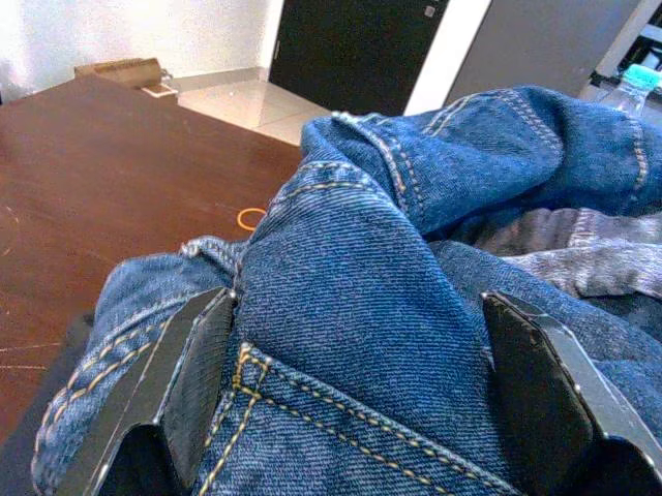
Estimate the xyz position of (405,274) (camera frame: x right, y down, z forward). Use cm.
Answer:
(1.8, 0.7, 10.6)

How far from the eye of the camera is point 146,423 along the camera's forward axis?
0.213 ft

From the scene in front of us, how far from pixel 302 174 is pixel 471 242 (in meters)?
0.091

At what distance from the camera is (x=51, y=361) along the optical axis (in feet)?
1.001

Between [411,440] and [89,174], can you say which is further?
[89,174]

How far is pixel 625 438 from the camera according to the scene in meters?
0.063

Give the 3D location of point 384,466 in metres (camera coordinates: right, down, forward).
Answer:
(0.010, 0.047, 0.089)

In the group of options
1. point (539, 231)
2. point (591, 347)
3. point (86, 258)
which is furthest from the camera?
point (86, 258)

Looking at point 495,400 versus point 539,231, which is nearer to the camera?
point 495,400

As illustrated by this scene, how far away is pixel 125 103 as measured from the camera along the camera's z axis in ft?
2.182

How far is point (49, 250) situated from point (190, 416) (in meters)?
0.390

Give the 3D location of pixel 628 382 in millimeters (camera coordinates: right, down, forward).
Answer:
(77, 36, 111)

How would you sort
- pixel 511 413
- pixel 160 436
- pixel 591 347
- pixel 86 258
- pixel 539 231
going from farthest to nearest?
pixel 86 258
pixel 539 231
pixel 591 347
pixel 511 413
pixel 160 436

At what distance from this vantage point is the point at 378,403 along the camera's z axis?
9.4 cm

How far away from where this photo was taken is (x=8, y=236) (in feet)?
1.259

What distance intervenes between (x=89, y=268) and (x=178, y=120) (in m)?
0.366

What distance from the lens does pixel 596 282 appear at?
15.1 cm

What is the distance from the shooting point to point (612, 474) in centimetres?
6.5

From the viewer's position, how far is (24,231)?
1.290 feet

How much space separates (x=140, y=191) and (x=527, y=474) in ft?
1.666

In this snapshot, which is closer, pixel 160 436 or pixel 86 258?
pixel 160 436

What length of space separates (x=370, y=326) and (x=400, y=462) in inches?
1.17

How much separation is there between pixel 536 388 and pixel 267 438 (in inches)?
2.22
